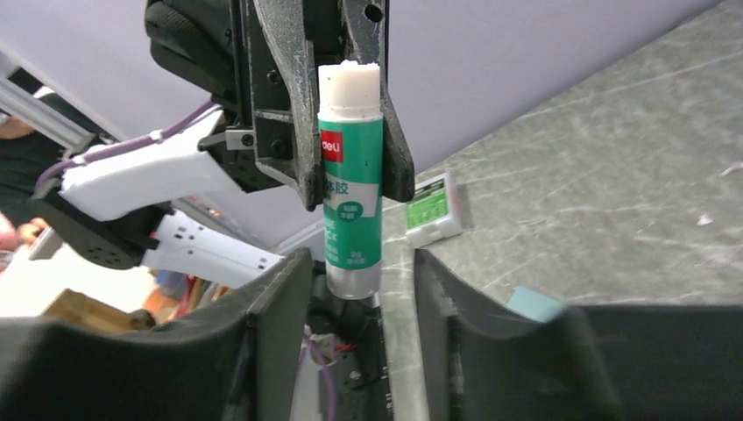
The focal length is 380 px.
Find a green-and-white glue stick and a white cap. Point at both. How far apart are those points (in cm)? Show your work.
Green-and-white glue stick: at (349, 116), depth ~ 10.7 cm
White cap: at (349, 81), depth ~ 10.5 cm
Offset across the image ~ 0.9 cm
Depth offset = 10.7 - 10.5 = 0.2 cm
Total distance = sqrt(offset across the image**2 + depth offset**2) = sqrt(0.9**2 + 0.2**2) = 0.9 cm
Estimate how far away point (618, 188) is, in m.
0.51
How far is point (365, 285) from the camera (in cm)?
12.3
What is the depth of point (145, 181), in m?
0.35
